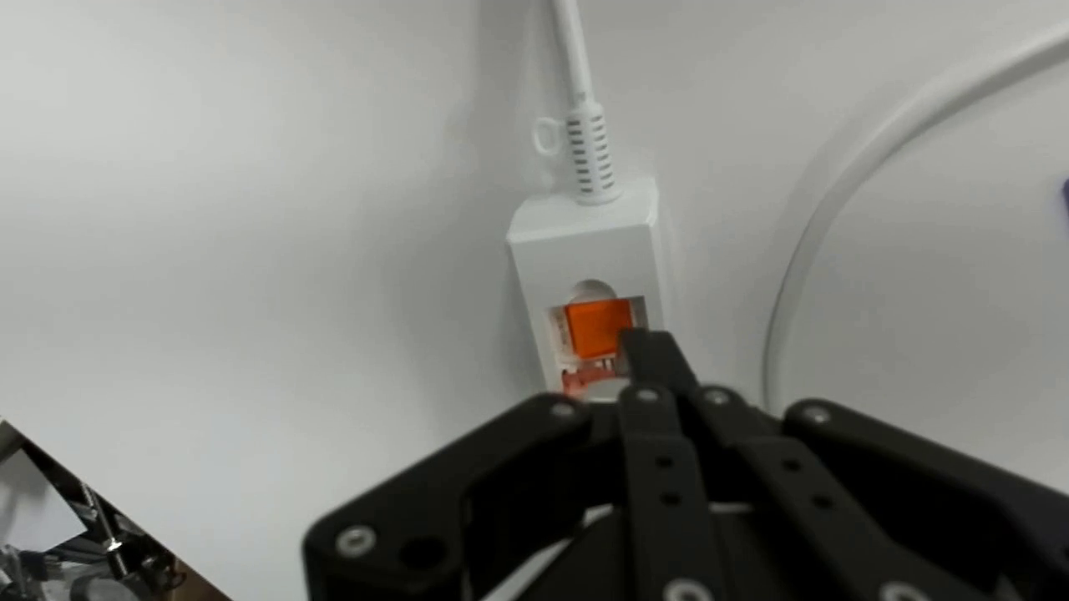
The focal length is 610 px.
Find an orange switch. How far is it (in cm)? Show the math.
Location: (599, 318)
Edges: (570, 332), (631, 324)
Apparent span = √((631 − 570)² + (332 − 324)²) = 62 px
True span ≈ 2.0 cm
Distance = focal length × true span ÷ apparent span = 610 × 2.0 ÷ 62 = 19.7 cm
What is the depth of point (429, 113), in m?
0.217
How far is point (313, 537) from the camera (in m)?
0.084
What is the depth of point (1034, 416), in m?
0.239
